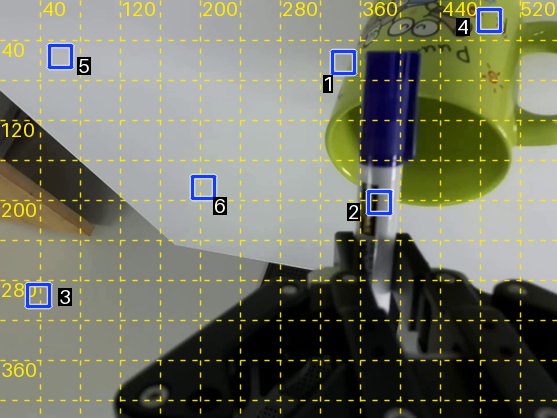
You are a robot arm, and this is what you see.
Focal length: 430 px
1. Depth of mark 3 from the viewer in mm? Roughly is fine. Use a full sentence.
The distance from the camera to mark 3 is 1160 millimeters.
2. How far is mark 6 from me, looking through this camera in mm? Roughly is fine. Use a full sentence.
Measured from the camera, mark 6 is 531 millimeters away.
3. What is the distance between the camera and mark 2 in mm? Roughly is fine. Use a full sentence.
The depth of mark 2 is 149 millimeters.
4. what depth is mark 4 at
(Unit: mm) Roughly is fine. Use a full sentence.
From the viewpoint of this photo, mark 4 is 186 millimeters away.
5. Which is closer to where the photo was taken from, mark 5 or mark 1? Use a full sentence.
Out of mark 5 and mark 1, closest to the camera is mark 1.
